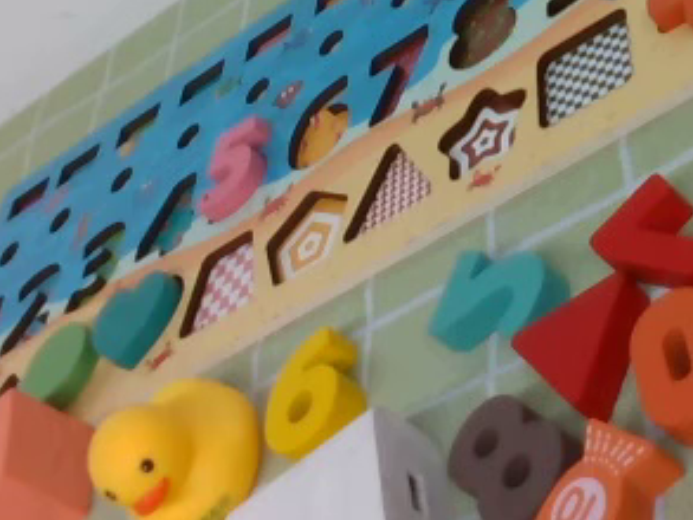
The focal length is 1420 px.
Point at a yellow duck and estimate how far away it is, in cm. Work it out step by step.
Location: (173, 459)
Edges: (131, 508), (234, 391)
Apparent span = √((234 - 131)² + (508 - 391)²) = 156 px
Actual span ≈ 4.5 cm
Distance = focal length × actual span / apparent span = 1420 × 4.5 / 156 = 41.0 cm
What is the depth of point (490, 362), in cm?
39.8
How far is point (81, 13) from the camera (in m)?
0.73
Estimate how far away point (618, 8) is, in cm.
45.6
